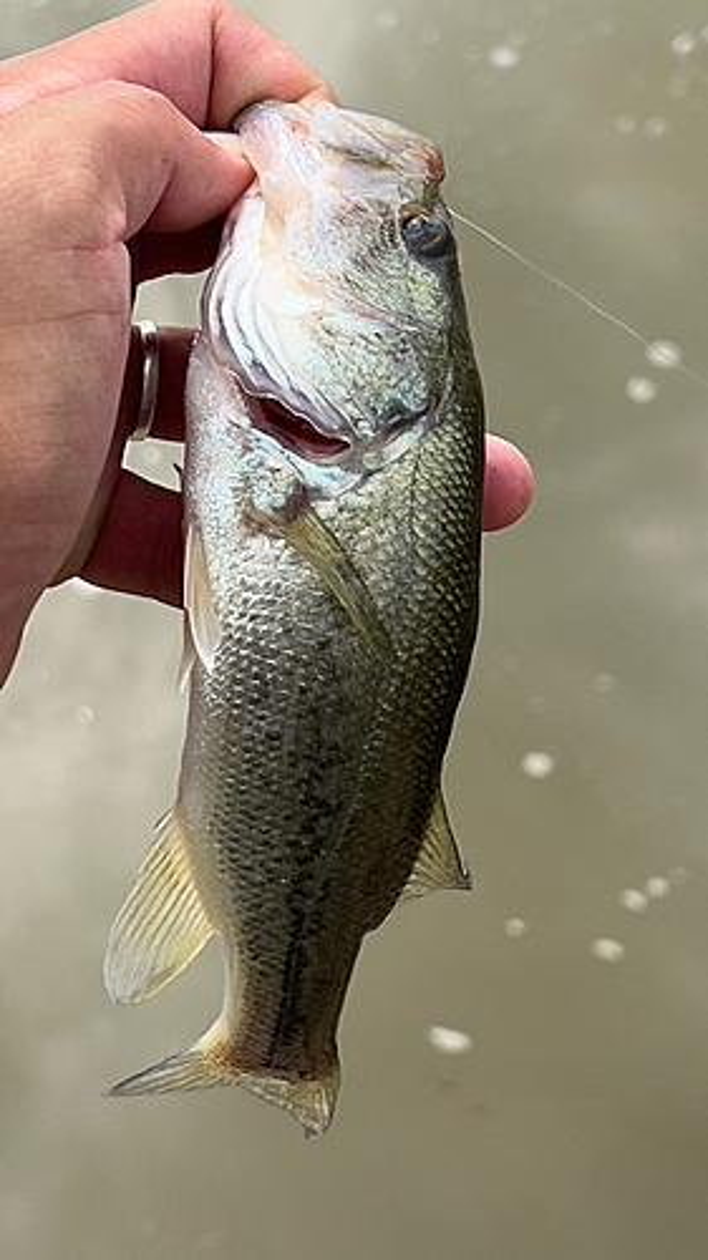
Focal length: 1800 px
Depth to the silver ring seen at (147, 381), please.
Close to 12.5 inches.
What's the camera's distance to point (558, 795)?
16.4 inches from the camera.
Which is the far one, point (283, 575) or point (699, 830)?
Point (699, 830) is more distant.
